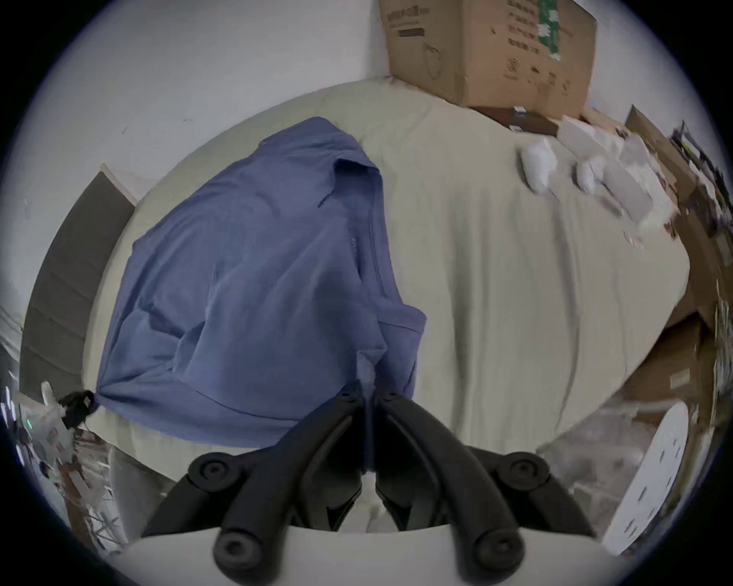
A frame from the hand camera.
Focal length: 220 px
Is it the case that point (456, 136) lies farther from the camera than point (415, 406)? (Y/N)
Y.
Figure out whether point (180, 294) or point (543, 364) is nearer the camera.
Point (543, 364).
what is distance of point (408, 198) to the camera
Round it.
9 inches.
